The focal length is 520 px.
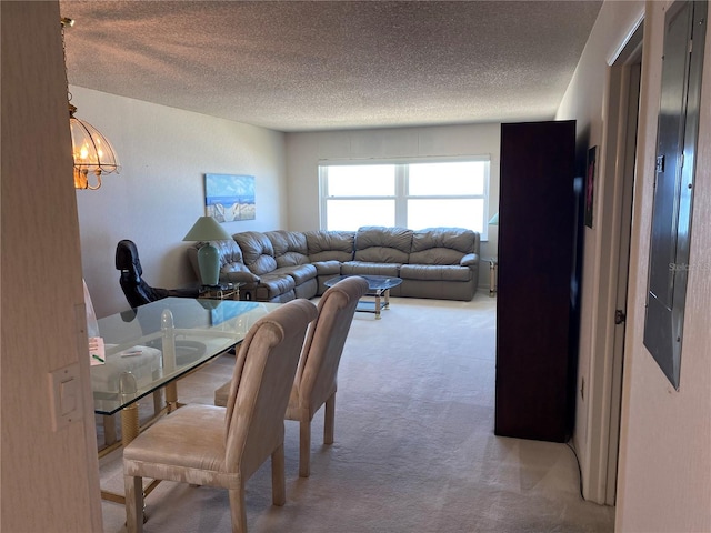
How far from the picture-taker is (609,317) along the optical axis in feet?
7.31

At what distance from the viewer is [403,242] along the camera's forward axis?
7.44 meters

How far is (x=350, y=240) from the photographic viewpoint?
25.3 feet

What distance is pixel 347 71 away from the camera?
385 cm

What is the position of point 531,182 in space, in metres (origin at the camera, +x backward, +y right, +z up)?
(-2.79, 0.94, 0.45)

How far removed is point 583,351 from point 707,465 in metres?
1.97

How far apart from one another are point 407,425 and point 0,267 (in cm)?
267

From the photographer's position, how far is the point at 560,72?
397cm

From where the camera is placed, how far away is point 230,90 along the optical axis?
4582 mm

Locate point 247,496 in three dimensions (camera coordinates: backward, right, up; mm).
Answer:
(-2439, -504, -1073)

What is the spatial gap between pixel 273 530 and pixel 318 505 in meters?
0.24

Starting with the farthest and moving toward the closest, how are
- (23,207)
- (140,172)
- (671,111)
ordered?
(140,172) → (671,111) → (23,207)

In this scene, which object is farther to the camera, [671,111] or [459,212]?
[459,212]

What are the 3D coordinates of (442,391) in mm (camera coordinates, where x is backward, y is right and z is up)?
(-3705, 617, -884)

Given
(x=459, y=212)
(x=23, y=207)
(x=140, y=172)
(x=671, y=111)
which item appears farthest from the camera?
(x=459, y=212)

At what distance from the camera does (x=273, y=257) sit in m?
7.03

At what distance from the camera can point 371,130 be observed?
7633mm

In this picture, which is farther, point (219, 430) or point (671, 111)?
point (219, 430)

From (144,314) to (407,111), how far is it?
12.3 ft

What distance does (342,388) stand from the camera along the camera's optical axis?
379 cm

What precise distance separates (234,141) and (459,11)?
461 centimetres

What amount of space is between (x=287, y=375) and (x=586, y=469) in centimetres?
144

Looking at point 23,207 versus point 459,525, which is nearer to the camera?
point 23,207
